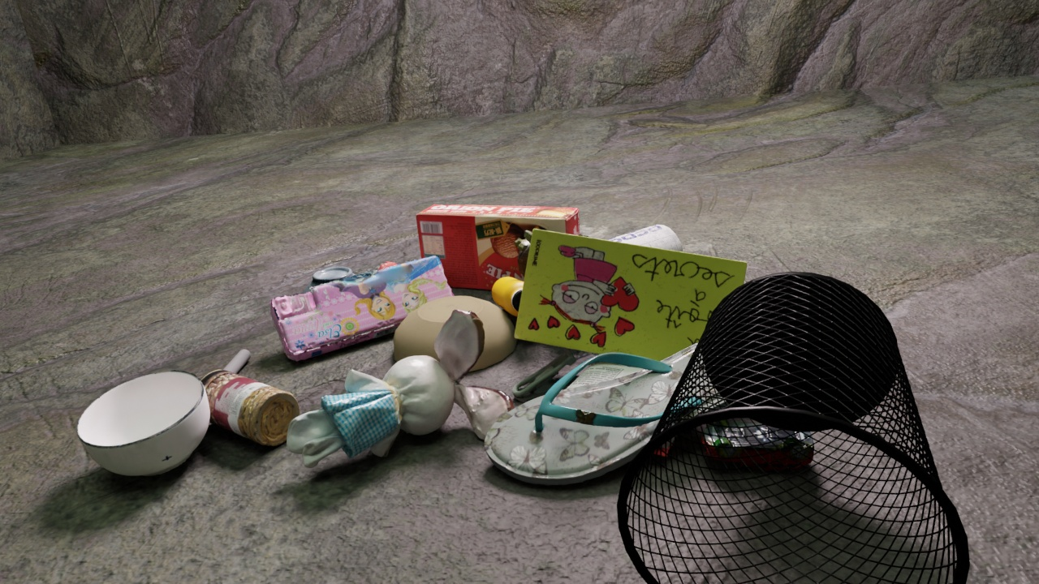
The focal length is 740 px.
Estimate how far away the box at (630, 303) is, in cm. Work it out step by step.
Opposite edges: (529, 247), (744, 280)
Actual size ~ 22.8 cm
Size in pixels = sqrt((744 - 529)**2 + (280 - 247)**2) = 218 px
Depth = focal length * actual size / size in pixels = 740 * 22.8 / 218 = 77.4 cm
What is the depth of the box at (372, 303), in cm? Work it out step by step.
Opposite edges: (277, 332), (448, 283)
Actual size ~ 22.8 cm
Size in pixels = sqrt((448 - 277)**2 + (332 - 283)**2) = 178 px
Depth = focal length * actual size / size in pixels = 740 * 22.8 / 178 = 94.8 cm
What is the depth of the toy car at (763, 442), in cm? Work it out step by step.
Opposite edges: (701, 439), (813, 451)
Actual size ~ 9.7 cm
Size in pixels = sqrt((813 - 701)**2 + (451 - 439)**2) = 113 px
Depth = focal length * actual size / size in pixels = 740 * 9.7 / 113 = 63.5 cm
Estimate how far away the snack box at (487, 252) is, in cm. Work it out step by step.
Opposite edges: (417, 230), (579, 234)
Actual size ~ 23.4 cm
Size in pixels = sqrt((579 - 417)**2 + (234 - 230)**2) = 162 px
Depth = focal length * actual size / size in pixels = 740 * 23.4 / 162 = 106.9 cm
